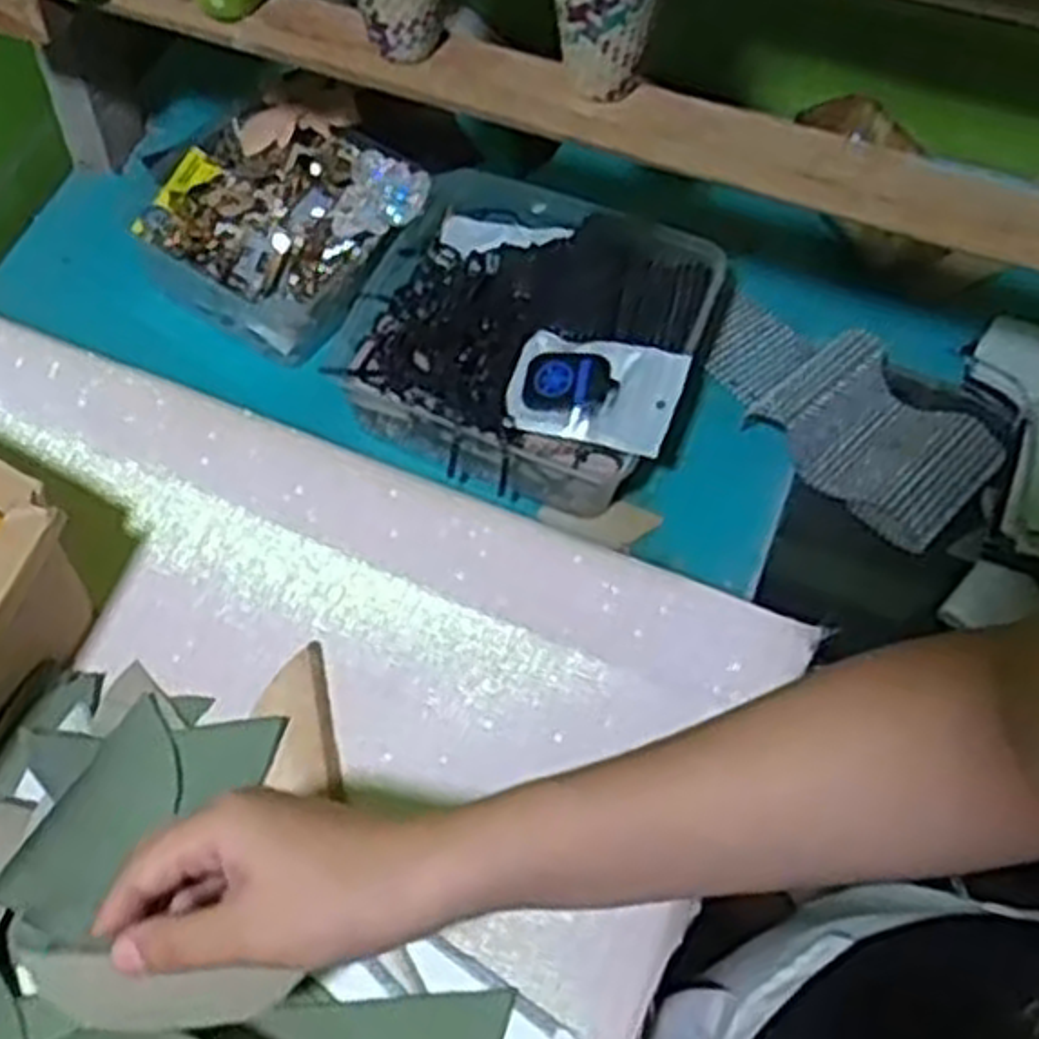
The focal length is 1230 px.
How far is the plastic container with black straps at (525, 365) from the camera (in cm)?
77.5
